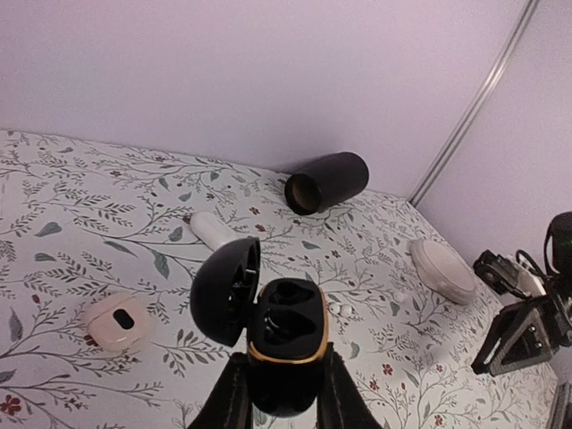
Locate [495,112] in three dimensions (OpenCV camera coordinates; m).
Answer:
(0.622, -0.288, 0.713)

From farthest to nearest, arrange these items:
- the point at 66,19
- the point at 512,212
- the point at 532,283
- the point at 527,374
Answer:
the point at 512,212 > the point at 527,374 > the point at 66,19 > the point at 532,283

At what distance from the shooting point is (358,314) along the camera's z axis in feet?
1.233

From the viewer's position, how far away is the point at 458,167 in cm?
81.2

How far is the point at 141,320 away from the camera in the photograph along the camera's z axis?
0.218 m

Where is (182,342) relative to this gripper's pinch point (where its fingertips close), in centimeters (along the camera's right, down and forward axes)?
(-8.8, 6.4, 14.6)

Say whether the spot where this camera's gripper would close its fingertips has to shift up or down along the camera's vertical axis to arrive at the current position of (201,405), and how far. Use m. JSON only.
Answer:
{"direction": "down", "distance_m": 0.101}

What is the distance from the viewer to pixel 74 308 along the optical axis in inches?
8.24

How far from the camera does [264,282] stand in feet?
1.148

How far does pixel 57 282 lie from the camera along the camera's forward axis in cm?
21.7

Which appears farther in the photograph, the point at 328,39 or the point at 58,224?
the point at 328,39

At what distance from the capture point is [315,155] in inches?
25.19

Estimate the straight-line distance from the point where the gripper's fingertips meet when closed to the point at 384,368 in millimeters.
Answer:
284

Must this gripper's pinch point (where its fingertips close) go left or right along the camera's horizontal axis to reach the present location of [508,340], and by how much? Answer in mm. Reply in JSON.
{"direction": "right", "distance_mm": 226}

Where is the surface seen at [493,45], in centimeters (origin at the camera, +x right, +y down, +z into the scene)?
(59.9, -47.1, 63.6)

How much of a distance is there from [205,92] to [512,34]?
89.7 cm

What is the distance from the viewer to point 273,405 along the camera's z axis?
0.075 m

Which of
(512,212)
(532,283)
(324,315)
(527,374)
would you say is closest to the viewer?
(324,315)

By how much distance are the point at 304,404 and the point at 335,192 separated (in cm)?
47.3

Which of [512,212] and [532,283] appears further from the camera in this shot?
[512,212]

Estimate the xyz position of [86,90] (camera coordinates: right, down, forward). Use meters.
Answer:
(-0.292, -0.177, 0.363)

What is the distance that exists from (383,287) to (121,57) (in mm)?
528

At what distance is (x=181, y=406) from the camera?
0.632 feet

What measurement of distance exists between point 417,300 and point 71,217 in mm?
516

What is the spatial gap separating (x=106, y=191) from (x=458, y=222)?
0.872 m

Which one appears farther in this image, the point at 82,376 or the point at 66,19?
the point at 66,19

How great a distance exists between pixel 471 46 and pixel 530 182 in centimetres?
39.3
